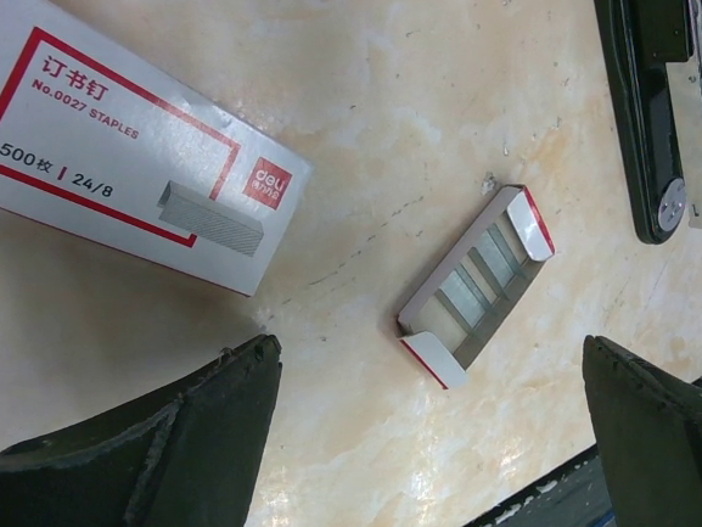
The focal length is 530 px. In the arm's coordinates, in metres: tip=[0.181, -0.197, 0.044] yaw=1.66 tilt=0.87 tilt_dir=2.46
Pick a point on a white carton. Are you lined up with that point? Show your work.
White carton: pixel (74, 139)
Going straight down, the gripper lands at: (361, 317)
Error right in the picture ≈ -0.074 m
Error up in the picture ≈ 0.059 m
Picture right, in the arm's axes = (cos(yaw), sin(yaw)) = (cos(1.66), sin(1.66)) = (-0.089, 0.996)
Picture up, in the arm's axes = (-sin(yaw), cos(yaw)) = (-0.996, -0.089)
Move = error right × picture right + error up × picture up = -0.074 × (-0.089, 0.996) + 0.059 × (-0.996, -0.089) = (-0.052, -0.079) m
Target = tip + move = (0.181, -0.197) + (-0.052, -0.079) = (0.129, -0.276) m
Length of the move = √((-0.052)² + (-0.079)²) = 0.095 m
Lined up (within 0.02 m)? 0.095 ≥ 0.02, so no
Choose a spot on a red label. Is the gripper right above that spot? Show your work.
Red label: pixel (268, 179)
Going straight down, the gripper lands at: (361, 317)
Error right in the picture ≈ -0.035 m
Error up in the picture ≈ 0.048 m
Picture right, in the arm's axes = (cos(yaw), sin(yaw)) = (cos(1.66), sin(1.66)) = (-0.089, 0.996)
Picture up, in the arm's axes = (-sin(yaw), cos(yaw)) = (-0.996, -0.089)
Move = error right × picture right + error up × picture up = -0.035 × (-0.089, 0.996) + 0.048 × (-0.996, -0.089) = (-0.045, -0.039) m
Target = tip + move = (0.181, -0.197) + (-0.045, -0.039) = (0.136, -0.236) m
Length of the move = √((-0.045)² + (-0.039)²) = 0.060 m
Lined up (within 0.02 m)? 0.060 ≥ 0.02, so no
